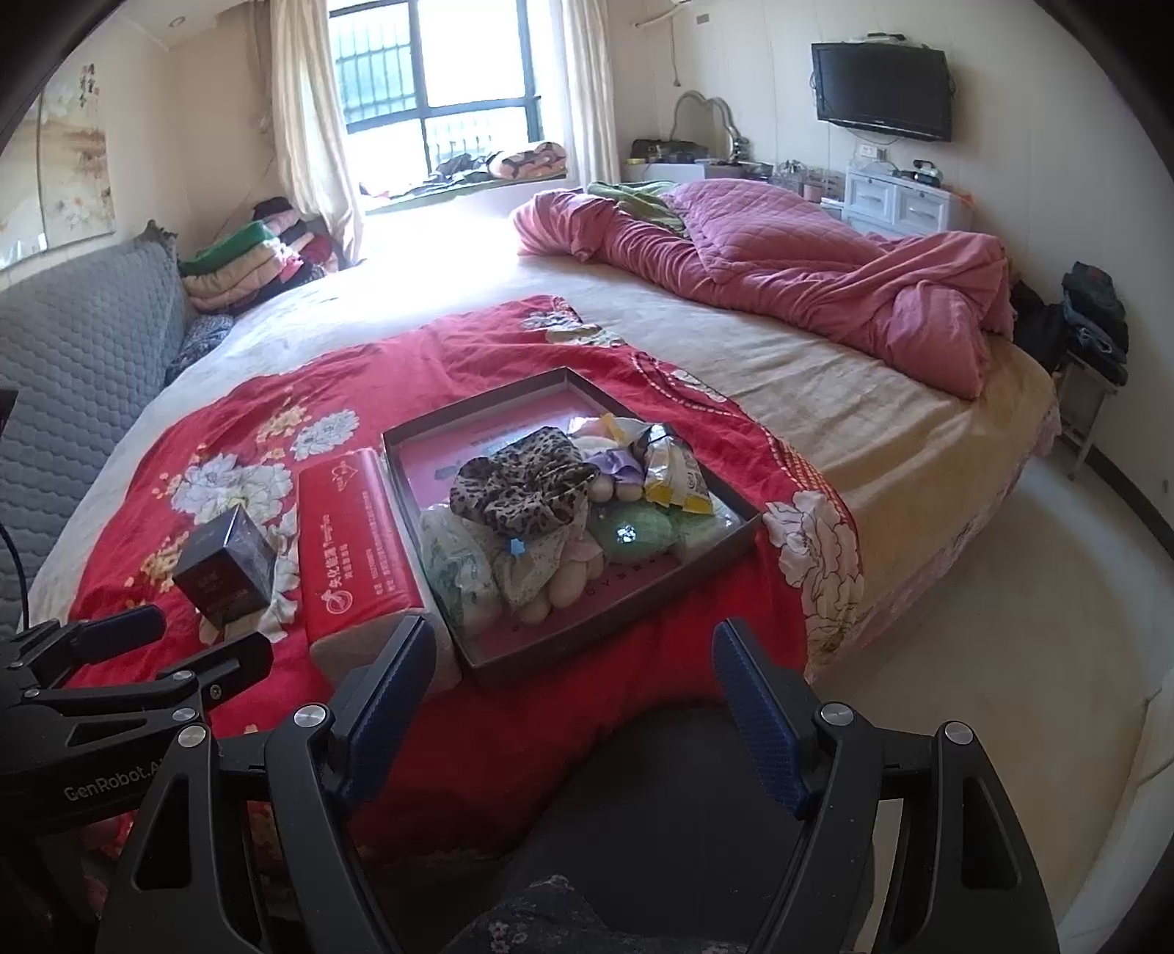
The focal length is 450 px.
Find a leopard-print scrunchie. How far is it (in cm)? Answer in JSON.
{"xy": [517, 487], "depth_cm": 29.2}
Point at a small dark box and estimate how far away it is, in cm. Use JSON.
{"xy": [227, 565], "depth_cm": 29.5}
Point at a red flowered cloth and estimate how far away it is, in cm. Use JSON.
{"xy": [243, 418], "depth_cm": 57.8}
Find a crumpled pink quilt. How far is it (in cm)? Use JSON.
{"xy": [807, 271], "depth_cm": 65.6}
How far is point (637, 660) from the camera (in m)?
0.275
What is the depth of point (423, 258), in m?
1.370
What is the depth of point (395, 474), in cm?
41.3
